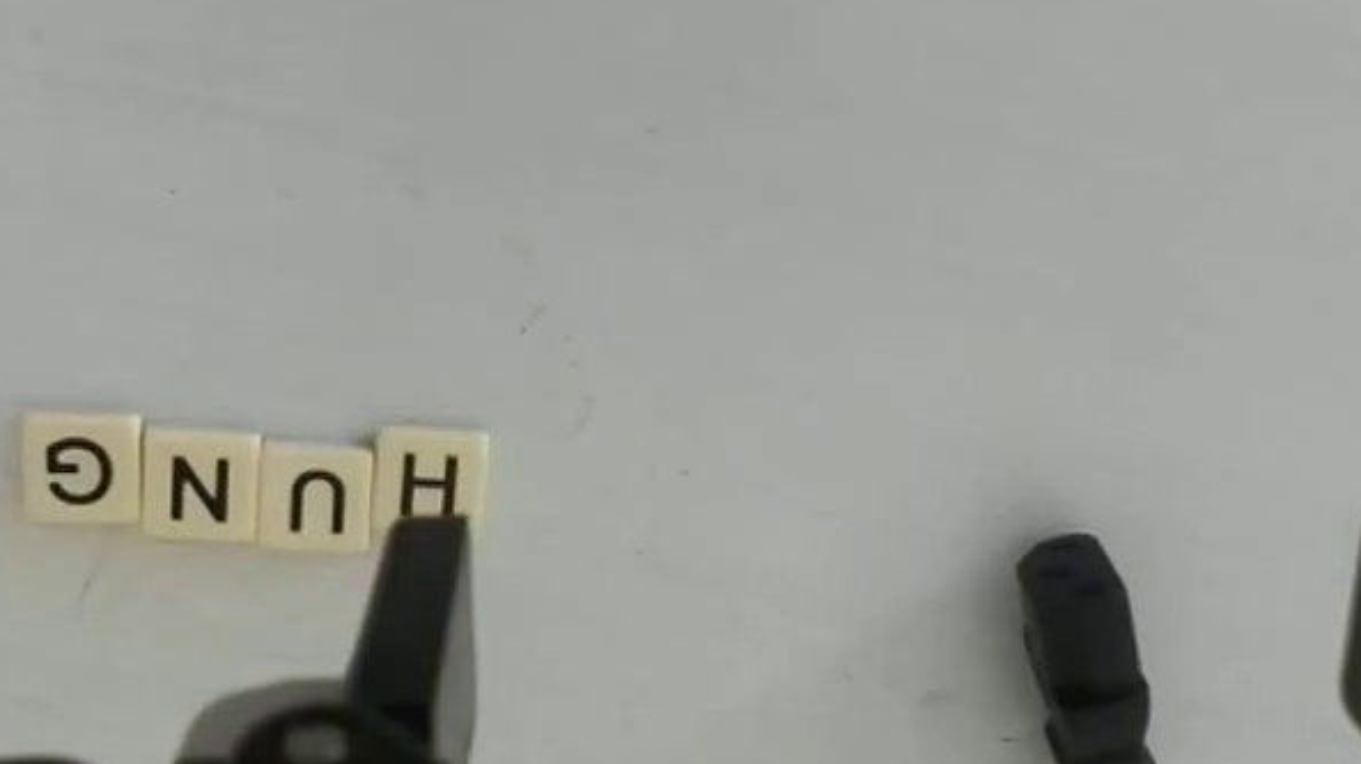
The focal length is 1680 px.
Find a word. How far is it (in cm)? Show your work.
Location: (184, 482)
Edges: (24, 474), (484, 495)
Size in pixels = √((484 - 24)² + (495 - 474)²) = 460 px
Real size ≈ 7.6 cm
Depth = focal length · real size / size in pixels = 1680 · 7.6 / 460 = 27.8 cm
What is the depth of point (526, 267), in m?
0.278
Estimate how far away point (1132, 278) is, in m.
0.292
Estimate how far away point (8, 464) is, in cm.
27.8
